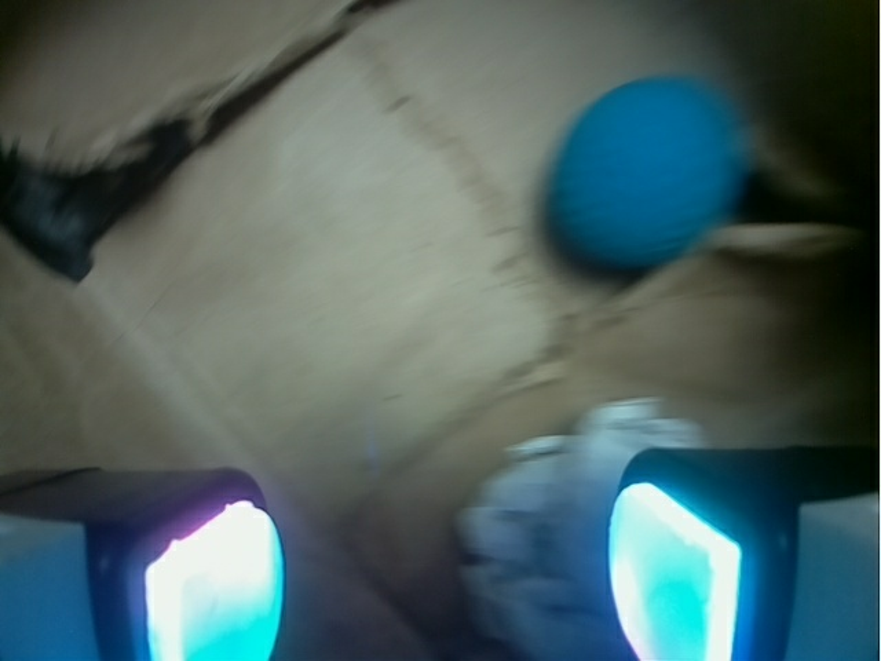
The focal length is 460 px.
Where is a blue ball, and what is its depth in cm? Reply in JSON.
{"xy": [646, 171], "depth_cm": 8.8}
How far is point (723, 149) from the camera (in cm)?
8.8
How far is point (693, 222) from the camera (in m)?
0.090
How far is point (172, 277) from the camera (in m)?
0.121
